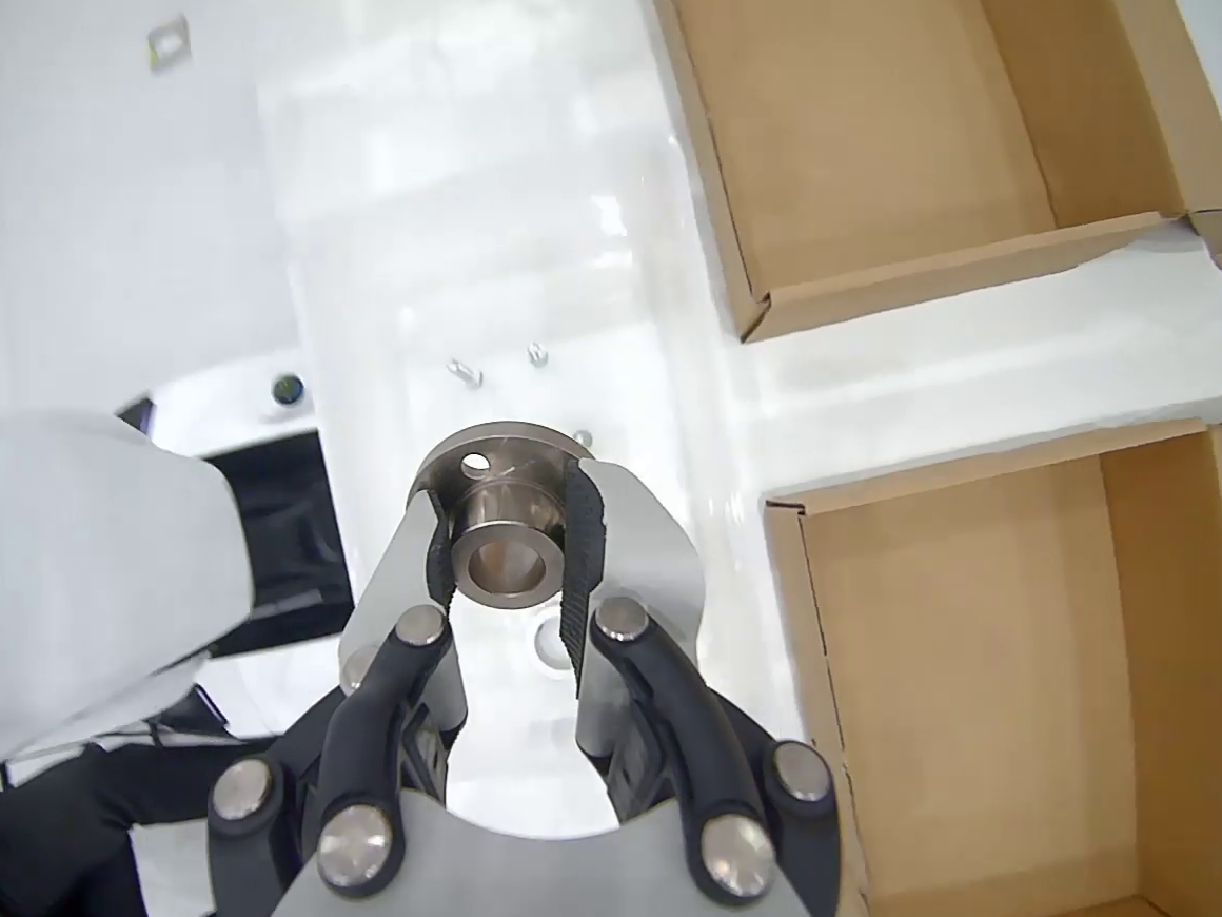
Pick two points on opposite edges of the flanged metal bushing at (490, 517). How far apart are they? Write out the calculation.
True size ≈ 5.0 cm
Opposite edges: (472, 599), (512, 421)
Size in pixels = √((512 - 472)² + (599 - 421)²) = 182 px
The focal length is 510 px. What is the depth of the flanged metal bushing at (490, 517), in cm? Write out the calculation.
Distance from the camera = focal length × true size / size in pixels = 510 × 5.0 / 182 = 14.0 cm
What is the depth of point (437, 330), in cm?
34.5
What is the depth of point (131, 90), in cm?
112.5
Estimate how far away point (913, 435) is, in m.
0.299
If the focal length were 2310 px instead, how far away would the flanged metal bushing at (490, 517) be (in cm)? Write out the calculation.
Distance from the camera = focal length × true size / size in pixels = 2310 × 5.0 / 182 = 63.5 cm
